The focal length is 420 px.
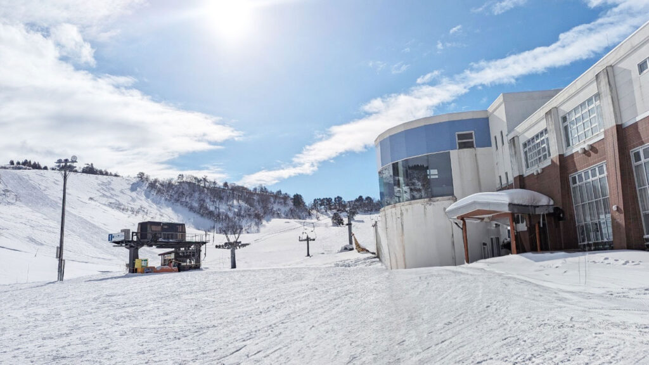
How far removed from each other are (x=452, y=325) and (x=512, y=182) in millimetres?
18536

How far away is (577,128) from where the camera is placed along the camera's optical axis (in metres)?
17.3

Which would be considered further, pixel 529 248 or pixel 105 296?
pixel 529 248

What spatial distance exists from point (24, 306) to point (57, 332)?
5.96 m

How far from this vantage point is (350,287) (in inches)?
475

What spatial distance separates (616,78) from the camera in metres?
14.8

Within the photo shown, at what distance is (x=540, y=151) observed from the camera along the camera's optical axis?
2016cm

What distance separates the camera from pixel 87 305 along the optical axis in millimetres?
11422

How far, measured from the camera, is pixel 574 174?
17547 millimetres

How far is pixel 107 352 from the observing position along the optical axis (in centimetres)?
616

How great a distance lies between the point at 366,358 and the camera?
17.0ft

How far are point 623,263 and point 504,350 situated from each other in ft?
32.8

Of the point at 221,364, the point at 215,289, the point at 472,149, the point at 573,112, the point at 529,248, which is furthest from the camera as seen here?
the point at 472,149

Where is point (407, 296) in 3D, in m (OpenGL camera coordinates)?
(1.89, -2.59, -9.47)

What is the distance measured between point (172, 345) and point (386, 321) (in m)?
3.45

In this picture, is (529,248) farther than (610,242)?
Yes

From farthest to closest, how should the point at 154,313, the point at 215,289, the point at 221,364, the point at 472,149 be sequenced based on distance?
1. the point at 472,149
2. the point at 215,289
3. the point at 154,313
4. the point at 221,364

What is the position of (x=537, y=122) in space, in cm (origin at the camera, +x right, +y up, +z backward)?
(1028, 290, -2022)

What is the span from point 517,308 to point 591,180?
1203cm

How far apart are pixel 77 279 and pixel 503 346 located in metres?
30.6

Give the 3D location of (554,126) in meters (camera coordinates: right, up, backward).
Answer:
(10.13, 2.47, -18.44)

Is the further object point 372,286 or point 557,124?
point 557,124

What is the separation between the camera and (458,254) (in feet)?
78.8
